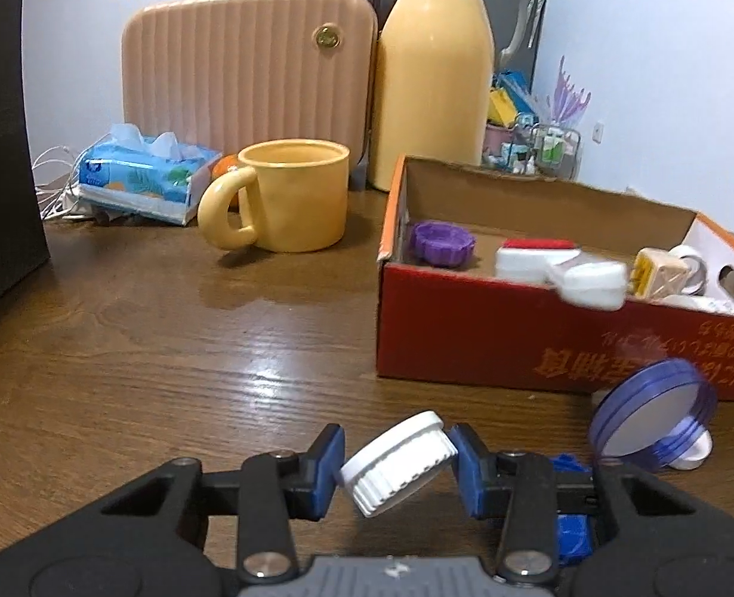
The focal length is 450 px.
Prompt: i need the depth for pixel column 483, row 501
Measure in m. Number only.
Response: 0.095

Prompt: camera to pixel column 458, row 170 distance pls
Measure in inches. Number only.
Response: 15.7

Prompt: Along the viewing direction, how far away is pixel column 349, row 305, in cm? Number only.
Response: 30.8

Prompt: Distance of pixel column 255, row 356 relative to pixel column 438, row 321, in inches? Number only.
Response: 4.4

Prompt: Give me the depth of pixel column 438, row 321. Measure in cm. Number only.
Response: 21.8

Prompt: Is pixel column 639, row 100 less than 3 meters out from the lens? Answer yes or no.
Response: yes

